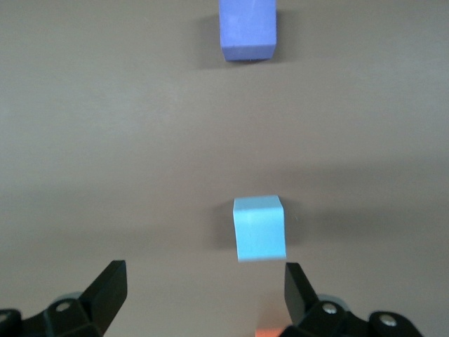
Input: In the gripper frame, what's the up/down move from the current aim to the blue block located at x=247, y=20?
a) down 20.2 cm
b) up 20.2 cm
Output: b)
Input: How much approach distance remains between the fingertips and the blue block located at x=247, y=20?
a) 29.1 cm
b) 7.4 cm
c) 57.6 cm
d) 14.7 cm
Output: d)
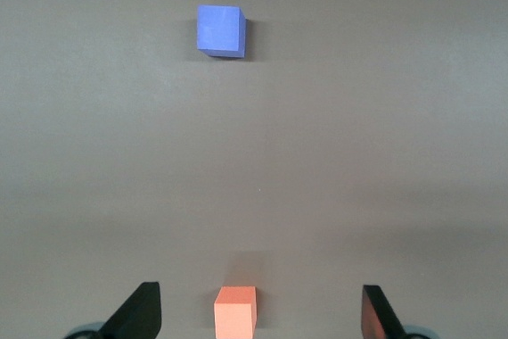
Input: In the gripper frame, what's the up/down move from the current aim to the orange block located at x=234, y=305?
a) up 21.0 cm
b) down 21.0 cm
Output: b)
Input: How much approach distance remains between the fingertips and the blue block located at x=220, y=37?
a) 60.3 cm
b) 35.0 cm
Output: b)
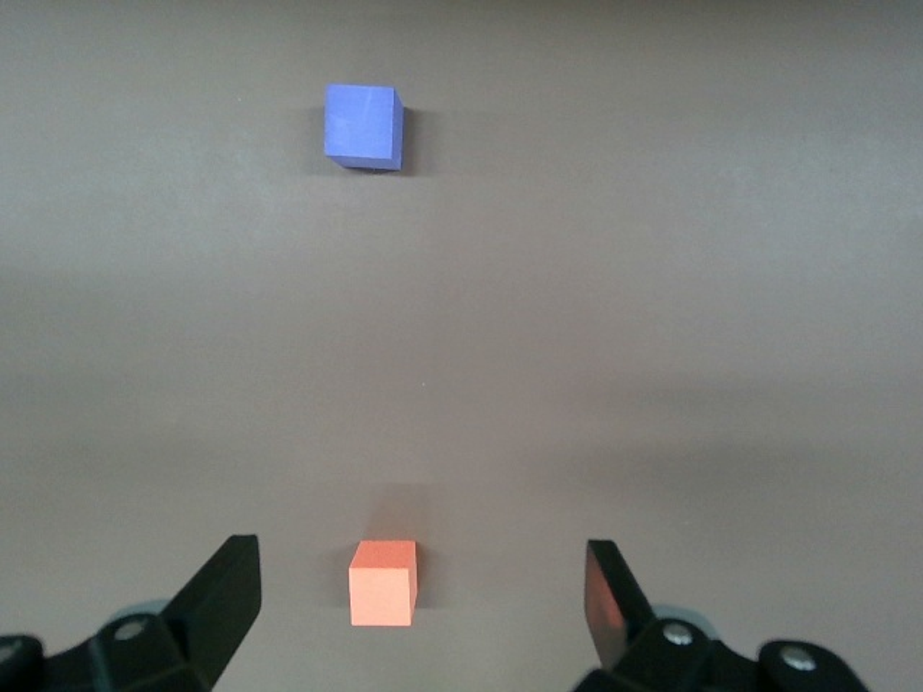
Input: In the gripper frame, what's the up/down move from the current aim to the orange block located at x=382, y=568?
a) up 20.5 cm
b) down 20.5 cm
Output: b)
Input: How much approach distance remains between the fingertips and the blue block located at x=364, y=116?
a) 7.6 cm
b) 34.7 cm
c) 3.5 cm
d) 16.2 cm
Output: b)
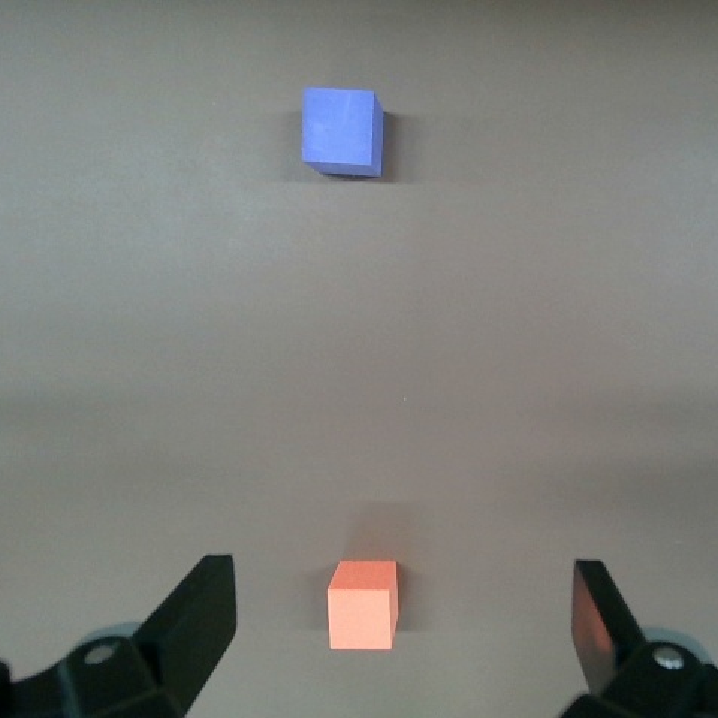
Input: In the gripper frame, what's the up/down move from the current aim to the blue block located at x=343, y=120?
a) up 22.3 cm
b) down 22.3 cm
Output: a)
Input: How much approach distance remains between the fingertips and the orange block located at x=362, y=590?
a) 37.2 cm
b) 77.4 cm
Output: a)
